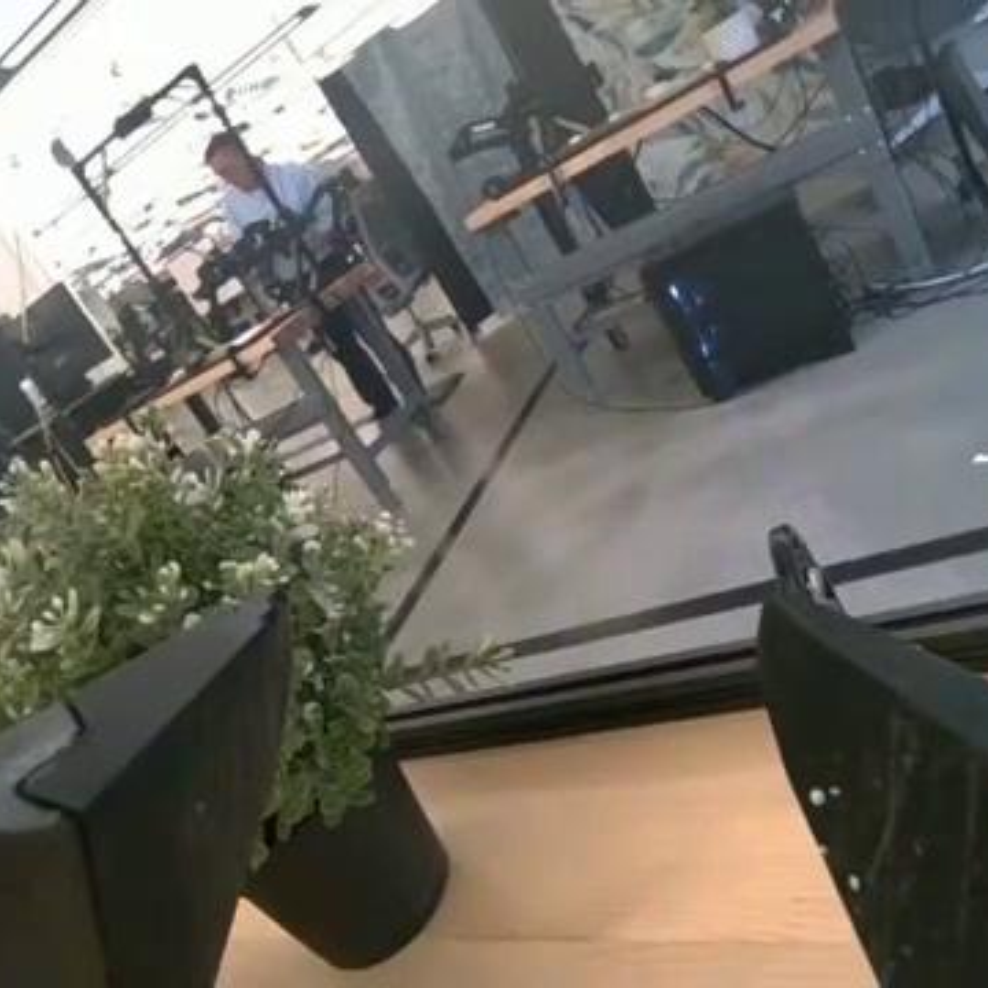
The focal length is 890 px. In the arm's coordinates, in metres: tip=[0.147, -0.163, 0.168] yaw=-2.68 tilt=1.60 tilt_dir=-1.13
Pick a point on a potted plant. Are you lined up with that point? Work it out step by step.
Potted plant: at (135, 550)
Where the gripper would land if lowered vertically: below the image
Error right in the image ~ -0.127 m
Error up in the image ~ 0.166 m
Image right, in the arm's axes = (cos(yaw), sin(yaw)) = (cos(-2.68), sin(-2.68)) = (-0.895, -0.445)
Image up, in the arm's axes = (-sin(yaw), cos(yaw)) = (0.445, -0.895)
Move = error right * image right + error up * image up = -0.127 * (-0.895, -0.445) + 0.166 * (0.445, -0.895) = (0.188, -0.092) m
New position = tip + move = (0.147, -0.163) + (0.188, -0.092) = (0.335, -0.255) m
Distance to move = sqrt(0.188**2 + (-0.092)**2) = 0.209 m
Lined up (within 0.02 m)? 0.209 >= 0.02, so no
